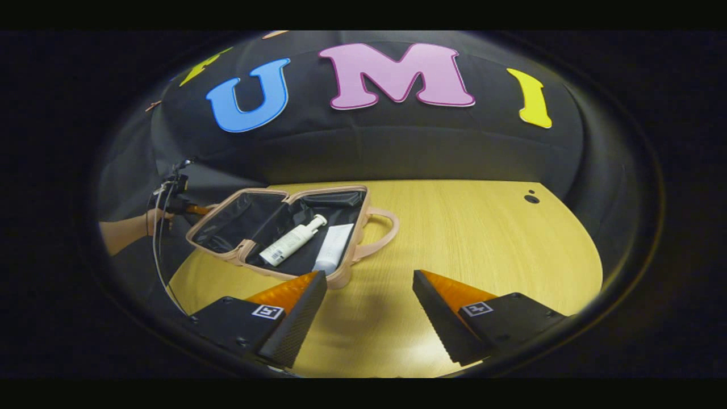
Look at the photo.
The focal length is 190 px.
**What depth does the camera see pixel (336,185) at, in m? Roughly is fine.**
Approximately 0.62 m.

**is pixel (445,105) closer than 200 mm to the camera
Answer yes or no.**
no

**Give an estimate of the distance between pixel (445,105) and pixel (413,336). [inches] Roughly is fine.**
Best guess: 21 in.

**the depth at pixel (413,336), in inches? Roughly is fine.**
Its depth is about 7 in.

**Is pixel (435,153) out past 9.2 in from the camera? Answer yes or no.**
yes

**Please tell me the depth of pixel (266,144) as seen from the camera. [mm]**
Around 501 mm.

